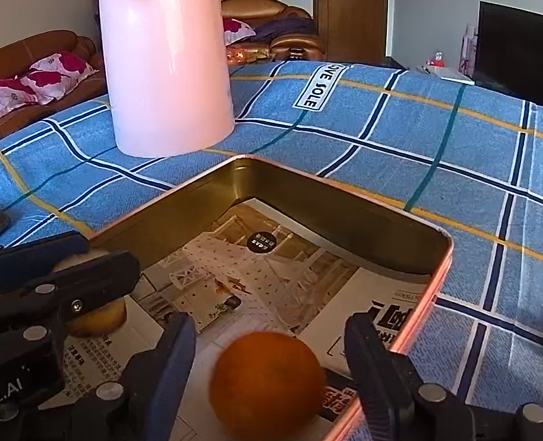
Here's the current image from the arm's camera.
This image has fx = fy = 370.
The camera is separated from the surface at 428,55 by 284 centimeters.
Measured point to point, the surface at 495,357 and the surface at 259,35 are 350 centimeters apart.
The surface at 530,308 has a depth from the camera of 18 centimeters.
